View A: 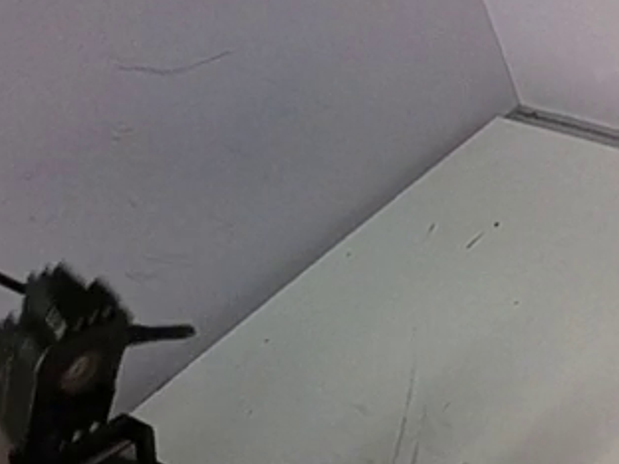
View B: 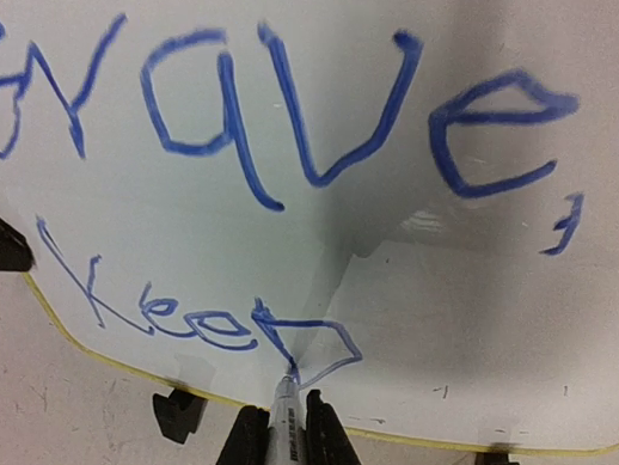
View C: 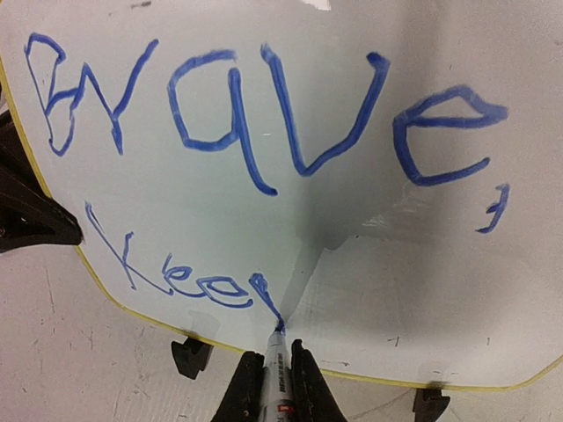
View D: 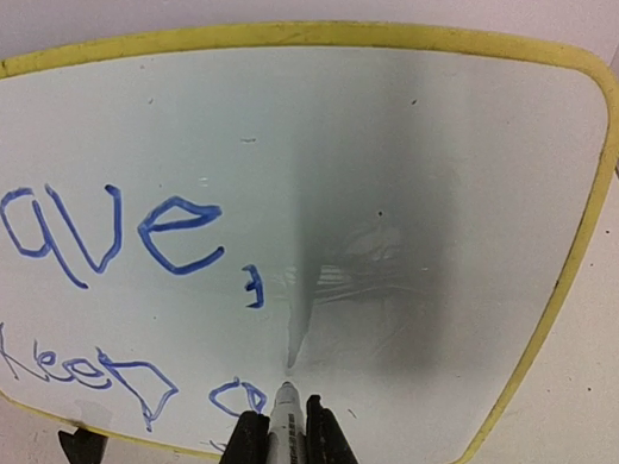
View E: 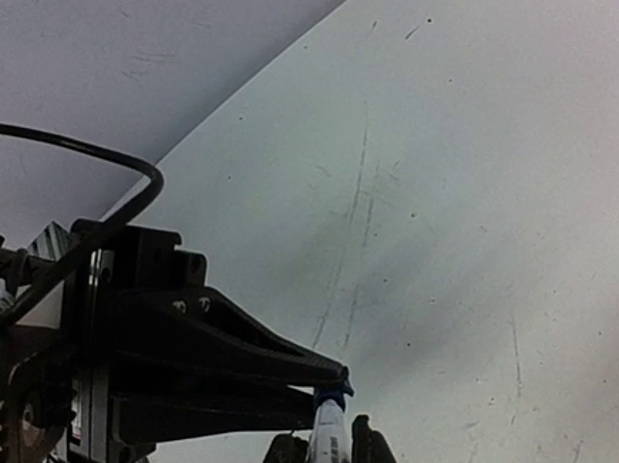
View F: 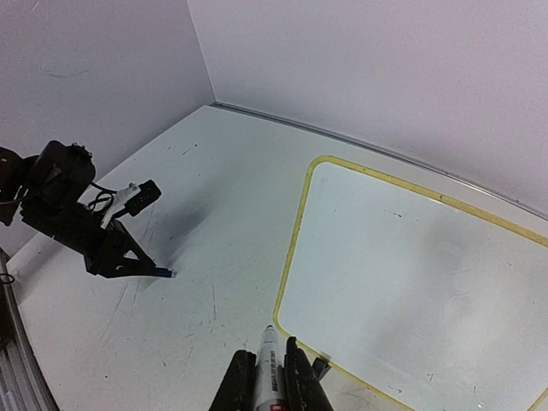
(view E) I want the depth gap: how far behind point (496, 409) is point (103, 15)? 8.2 inches
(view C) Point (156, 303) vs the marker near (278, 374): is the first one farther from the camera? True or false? true
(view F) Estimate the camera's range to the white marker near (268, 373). 3.1 inches
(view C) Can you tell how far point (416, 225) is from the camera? 3.3 inches
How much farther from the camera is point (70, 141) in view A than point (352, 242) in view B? 21.5 inches
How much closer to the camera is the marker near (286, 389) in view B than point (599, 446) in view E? 6.1 inches
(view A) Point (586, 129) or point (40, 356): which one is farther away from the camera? point (586, 129)
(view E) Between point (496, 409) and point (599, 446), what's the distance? 3.1 inches
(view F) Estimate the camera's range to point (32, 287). 18.9 inches
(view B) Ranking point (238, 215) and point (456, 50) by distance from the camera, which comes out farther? point (238, 215)
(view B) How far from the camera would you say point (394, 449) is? 7.5 inches
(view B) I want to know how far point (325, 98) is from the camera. 3.0 inches
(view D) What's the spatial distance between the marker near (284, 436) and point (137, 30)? 19.9 inches
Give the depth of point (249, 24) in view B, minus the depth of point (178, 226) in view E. -19.0 inches
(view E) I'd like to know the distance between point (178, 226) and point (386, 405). 12.6 inches
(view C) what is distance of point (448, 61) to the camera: 2.1 inches
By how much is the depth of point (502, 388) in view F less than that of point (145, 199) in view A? 20.2 inches
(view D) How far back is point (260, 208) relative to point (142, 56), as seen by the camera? 0.9 inches
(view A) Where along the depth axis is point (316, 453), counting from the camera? 21.9 inches
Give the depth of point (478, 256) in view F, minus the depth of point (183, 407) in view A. -19.2 inches
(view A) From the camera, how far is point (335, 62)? 29.9 inches
